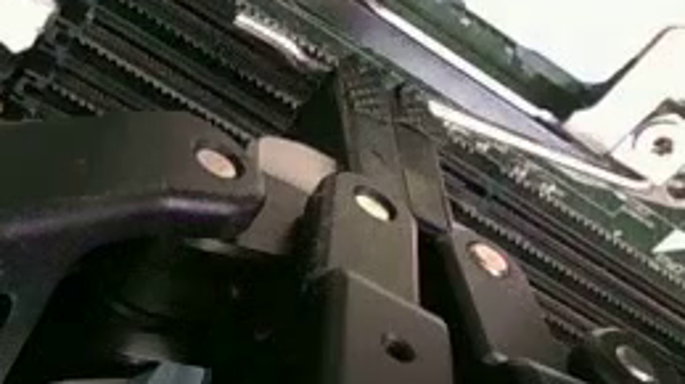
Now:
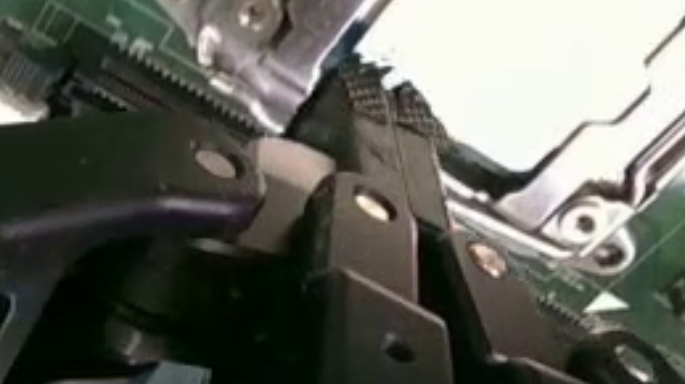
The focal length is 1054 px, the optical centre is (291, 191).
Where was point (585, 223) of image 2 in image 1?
[662, 147]
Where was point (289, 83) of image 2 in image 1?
out of view
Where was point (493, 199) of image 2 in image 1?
[558, 119]
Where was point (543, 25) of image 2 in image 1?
out of view
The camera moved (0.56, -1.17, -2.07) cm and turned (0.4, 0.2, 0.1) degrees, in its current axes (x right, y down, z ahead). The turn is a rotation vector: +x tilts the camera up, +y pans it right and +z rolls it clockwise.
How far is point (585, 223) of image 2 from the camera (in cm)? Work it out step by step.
Match in image 1: (662, 147)
Lens distortion: small
Corrected for the turn = (662, 147) rotated by (-0.4, -0.2, -0.1) degrees = (658, 154)
Parallax in x = 658 - 585 = 73 px
Pixels from centre = 658 - 291 = 367 px
Depth = (focal length * move right - pixels from centre * move ahead) / parallax = (1054 * 0.56 - 367 * (-2.07)) / 73 = (590.24 - (-759.69)) / 73 = 1349.93 / 73 = 18.5 cm
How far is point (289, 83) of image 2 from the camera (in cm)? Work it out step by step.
Match in image 1: out of view, so can't triangulate
Depth by eye: about 17.3 cm
